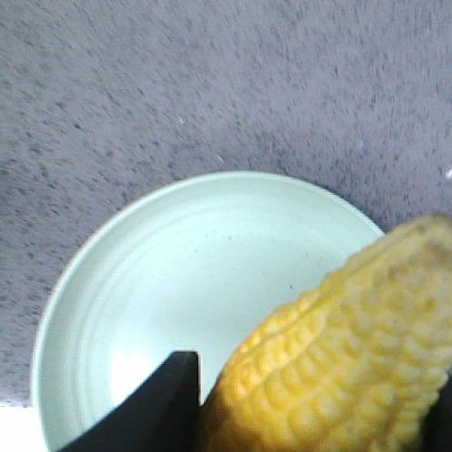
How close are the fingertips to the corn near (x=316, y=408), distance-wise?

roughly 27mm

